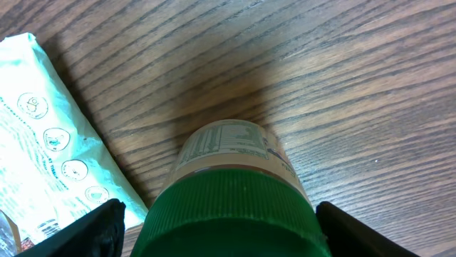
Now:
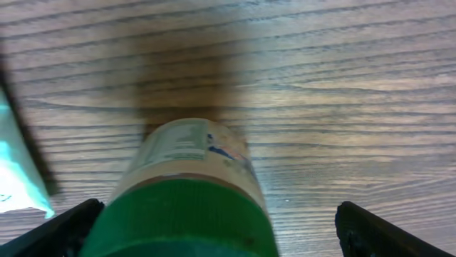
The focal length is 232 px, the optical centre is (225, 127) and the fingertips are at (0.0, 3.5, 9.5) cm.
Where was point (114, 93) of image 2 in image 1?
[177, 104]
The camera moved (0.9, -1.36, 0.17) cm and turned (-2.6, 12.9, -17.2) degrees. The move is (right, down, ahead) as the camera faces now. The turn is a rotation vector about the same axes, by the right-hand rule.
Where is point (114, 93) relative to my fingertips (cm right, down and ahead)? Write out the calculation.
Match in image 1: (177, 104)
Lens distortion: small
With the camera's turn undone = (177, 104) rotated by (2.6, -12.9, 17.2) degrees = (131, 69)
Parallax in y = 69 - 93 = -24 px
Pixels from centre = 69 - 127 = -58 px
Depth = (focal length * move down - pixels from centre * move ahead) / parallax = (232 * (-1.36) - (-58) * 0.17) / (-24) = (-315.52 - (-9.86)) / (-24) = -305.66 / (-24) = 12.7 cm
Right of the camera = (x - centre x) * depth / focal length = (114 - 225) * 12.7 / 232 = -6.1 cm
Down from the camera = (y - centre y) * depth / focal length = (93 - 127) * 12.7 / 232 = -1.9 cm
Offset = (right, down, depth) - fingertips = (-6.1, -1.9, 12.7) - (0.0, 3.5, 9.5) = (-6.1, -5.4, 3.2) cm
Between the fingers? no
